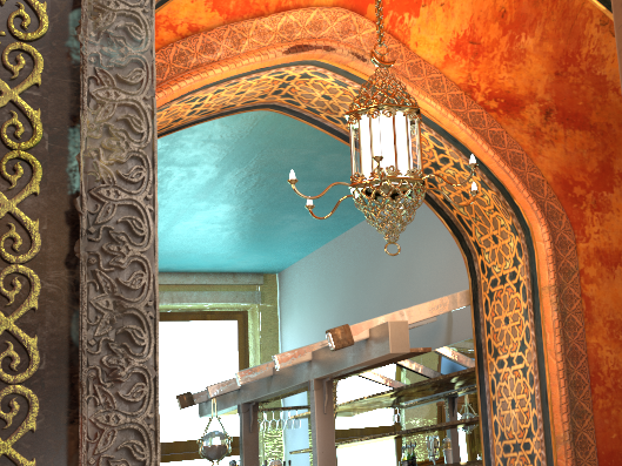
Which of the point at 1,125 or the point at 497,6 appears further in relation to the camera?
the point at 497,6

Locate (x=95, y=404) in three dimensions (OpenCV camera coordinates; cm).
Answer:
(-57, 49, 308)

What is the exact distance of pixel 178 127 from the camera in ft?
26.2

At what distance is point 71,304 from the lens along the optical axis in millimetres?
3213

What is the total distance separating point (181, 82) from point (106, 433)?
4.14 metres

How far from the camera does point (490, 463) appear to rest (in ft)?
26.9

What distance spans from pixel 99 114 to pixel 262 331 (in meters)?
11.9

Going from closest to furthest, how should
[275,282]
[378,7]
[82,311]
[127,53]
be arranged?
[82,311] → [127,53] → [378,7] → [275,282]

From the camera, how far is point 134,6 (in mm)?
3395

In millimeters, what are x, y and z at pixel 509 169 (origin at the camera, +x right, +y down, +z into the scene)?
(1511, -492, 7637)

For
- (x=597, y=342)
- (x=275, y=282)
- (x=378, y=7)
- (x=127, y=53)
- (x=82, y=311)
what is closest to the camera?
(x=82, y=311)

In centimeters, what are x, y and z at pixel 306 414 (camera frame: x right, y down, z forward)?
(2, 226, 1279)

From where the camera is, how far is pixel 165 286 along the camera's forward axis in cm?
1468

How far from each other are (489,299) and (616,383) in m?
1.32

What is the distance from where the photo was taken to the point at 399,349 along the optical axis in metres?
8.00

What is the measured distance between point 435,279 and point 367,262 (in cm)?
179

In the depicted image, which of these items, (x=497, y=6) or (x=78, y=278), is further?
(x=497, y=6)

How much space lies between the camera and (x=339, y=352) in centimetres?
894

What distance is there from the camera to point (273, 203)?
37.6 feet

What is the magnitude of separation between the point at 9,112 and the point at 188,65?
3775 mm

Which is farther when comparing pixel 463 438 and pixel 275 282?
pixel 275 282

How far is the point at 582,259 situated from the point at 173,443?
26.4 feet

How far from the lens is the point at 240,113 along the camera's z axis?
328 inches
